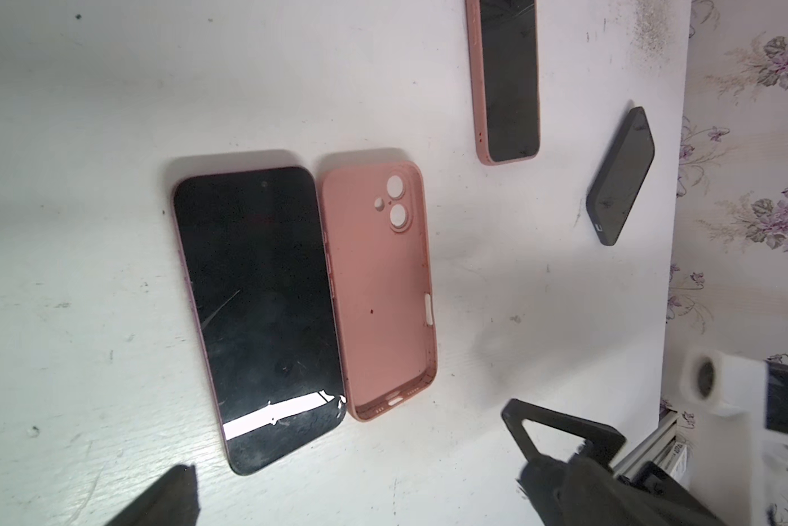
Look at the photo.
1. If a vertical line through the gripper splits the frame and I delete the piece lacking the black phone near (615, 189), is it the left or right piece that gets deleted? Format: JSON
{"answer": "left"}
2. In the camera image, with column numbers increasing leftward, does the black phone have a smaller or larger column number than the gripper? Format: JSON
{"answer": "smaller"}
